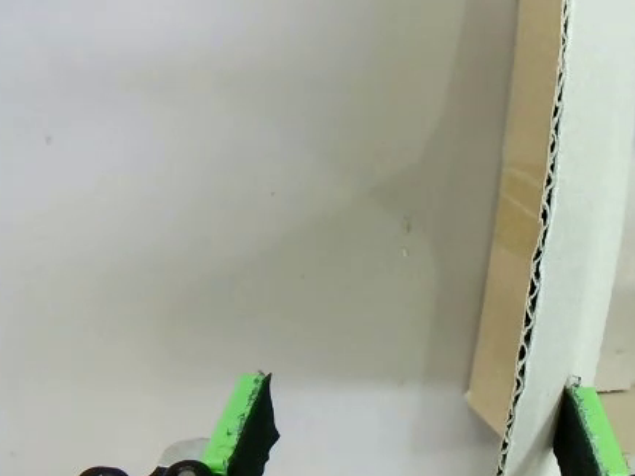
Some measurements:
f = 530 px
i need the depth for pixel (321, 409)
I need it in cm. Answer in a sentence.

Pixel (321, 409) has a depth from the camera of 28.9 centimeters.

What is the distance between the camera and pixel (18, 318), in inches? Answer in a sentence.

The distance between the lens and pixel (18, 318) is 10.0 inches.

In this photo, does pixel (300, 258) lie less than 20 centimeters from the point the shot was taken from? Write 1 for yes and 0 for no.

0

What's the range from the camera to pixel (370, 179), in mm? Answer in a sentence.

Pixel (370, 179) lies at roughly 272 millimeters from the camera.

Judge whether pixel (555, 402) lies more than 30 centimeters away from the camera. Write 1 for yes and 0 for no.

0

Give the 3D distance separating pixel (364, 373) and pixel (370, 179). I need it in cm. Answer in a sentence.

The segment joining pixel (364, 373) and pixel (370, 179) has a length of 10.7 centimeters.

